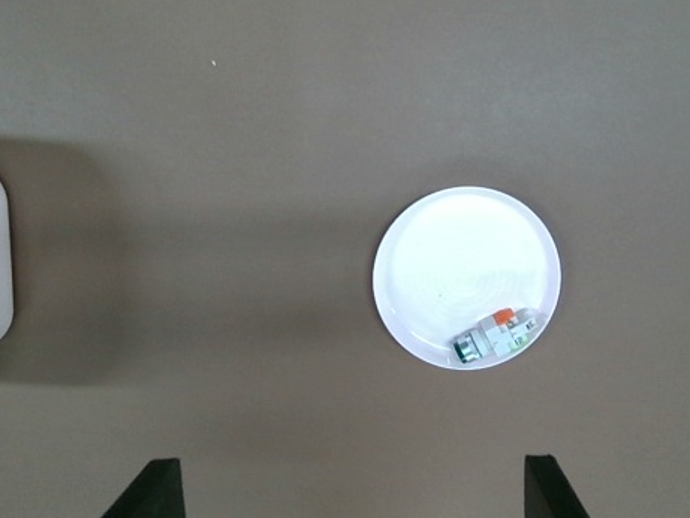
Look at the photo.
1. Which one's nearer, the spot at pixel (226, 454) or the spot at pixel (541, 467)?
The spot at pixel (541, 467)
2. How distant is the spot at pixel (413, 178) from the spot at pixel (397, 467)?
30.9 centimeters
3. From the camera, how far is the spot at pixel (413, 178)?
56.5 centimeters
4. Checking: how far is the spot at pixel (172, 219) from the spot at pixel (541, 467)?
51.7 centimeters
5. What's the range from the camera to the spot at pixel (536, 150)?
54.8 centimeters
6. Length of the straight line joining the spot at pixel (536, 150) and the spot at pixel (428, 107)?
11.3 centimeters
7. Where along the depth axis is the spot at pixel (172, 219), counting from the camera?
59.8 centimeters
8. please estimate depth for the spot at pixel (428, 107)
55.1 centimeters
